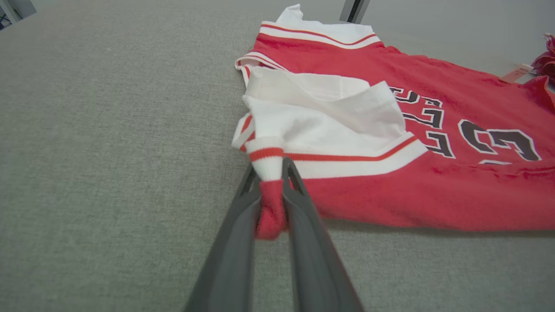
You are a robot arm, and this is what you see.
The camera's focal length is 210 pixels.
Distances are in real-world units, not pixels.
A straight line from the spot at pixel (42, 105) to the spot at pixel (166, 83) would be 96 millimeters long.
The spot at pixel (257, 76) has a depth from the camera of 166 millimeters.
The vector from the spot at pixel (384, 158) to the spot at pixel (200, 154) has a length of 135 millimeters.
